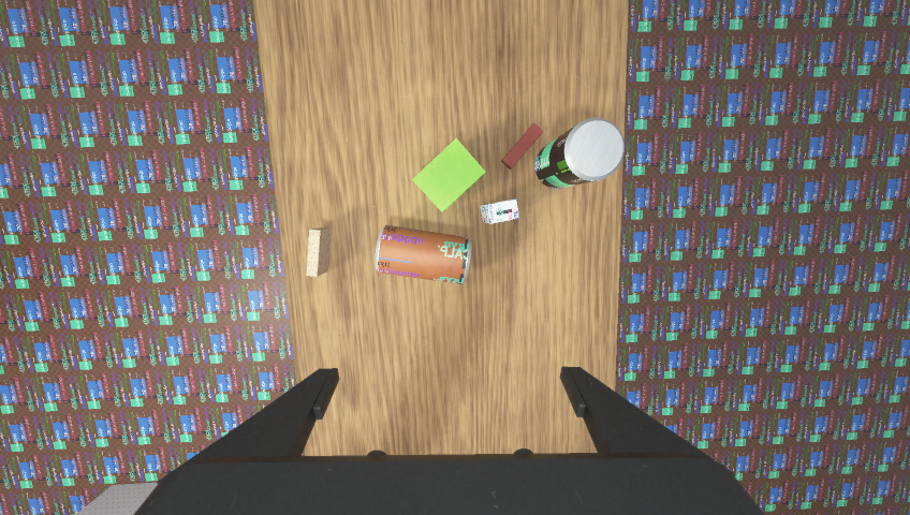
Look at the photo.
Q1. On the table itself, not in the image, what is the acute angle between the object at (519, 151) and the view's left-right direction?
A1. Approx. 49 degrees

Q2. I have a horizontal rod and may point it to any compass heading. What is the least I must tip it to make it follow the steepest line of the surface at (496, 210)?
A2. Approx. 0 degrees

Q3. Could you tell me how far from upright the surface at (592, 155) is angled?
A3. Approx. 90 degrees

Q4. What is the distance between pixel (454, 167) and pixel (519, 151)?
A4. Approx. 112 millimeters

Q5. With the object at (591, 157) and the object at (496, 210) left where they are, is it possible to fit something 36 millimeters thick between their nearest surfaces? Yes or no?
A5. Yes

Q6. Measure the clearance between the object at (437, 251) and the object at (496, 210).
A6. Approx. 30 millimeters

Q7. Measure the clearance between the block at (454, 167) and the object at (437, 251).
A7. Approx. 28 millimeters

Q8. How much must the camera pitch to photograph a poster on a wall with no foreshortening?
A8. Approx. 82 degrees

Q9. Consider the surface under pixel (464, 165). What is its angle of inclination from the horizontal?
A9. Approx. 0 degrees

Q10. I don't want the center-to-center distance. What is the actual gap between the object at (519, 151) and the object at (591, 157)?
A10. Approx. 14 millimeters

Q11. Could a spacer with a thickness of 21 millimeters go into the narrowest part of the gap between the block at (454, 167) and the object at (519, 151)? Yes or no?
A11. Yes

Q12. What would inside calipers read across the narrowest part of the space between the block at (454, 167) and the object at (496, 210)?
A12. Approx. 30 millimeters

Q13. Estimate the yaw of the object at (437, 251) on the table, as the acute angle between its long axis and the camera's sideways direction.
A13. Approx. 9 degrees

